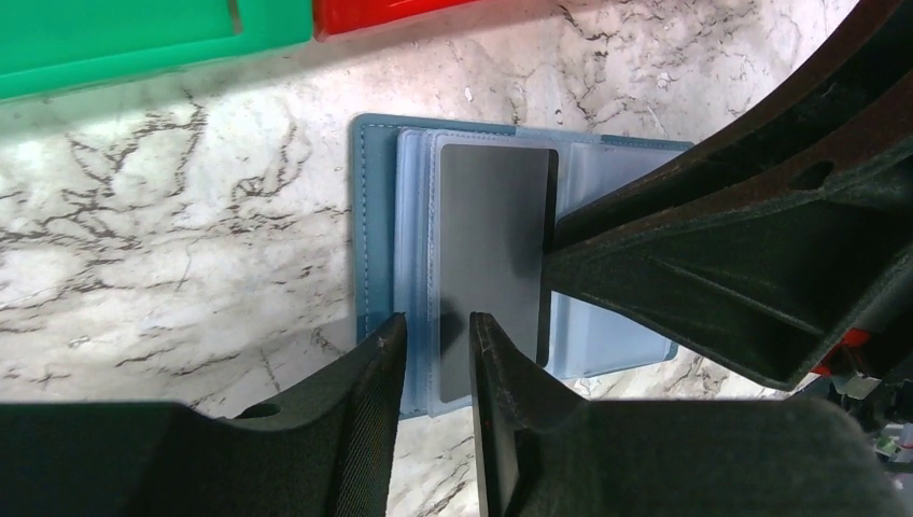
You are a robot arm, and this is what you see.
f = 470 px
If the jaws kept going straight ahead, would they pass within 10 mm of the dark grey card near [495, 215]? Write 1 for yes and 0 for no. 0
What advance is still needed to bring the fingertips level with the dark grey card near [495, 215]? A rough figure will do. Reply in plain English. The dark grey card near [495, 215] is 37 mm ahead.
